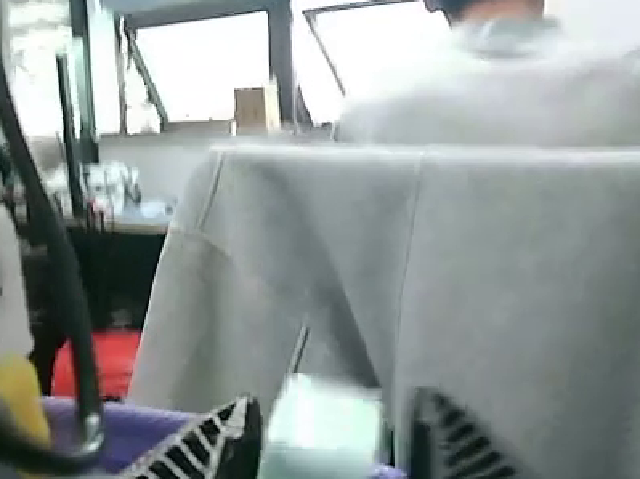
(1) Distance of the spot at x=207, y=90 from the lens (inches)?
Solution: 109.9 in
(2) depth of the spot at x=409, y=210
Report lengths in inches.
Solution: 22.8 in
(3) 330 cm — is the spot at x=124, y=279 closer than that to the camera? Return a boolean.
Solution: True
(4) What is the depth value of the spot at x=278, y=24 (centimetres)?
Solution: 257.9 cm
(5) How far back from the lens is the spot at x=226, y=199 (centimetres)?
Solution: 63.4 cm
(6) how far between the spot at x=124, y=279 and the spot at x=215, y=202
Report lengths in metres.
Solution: 1.798 m
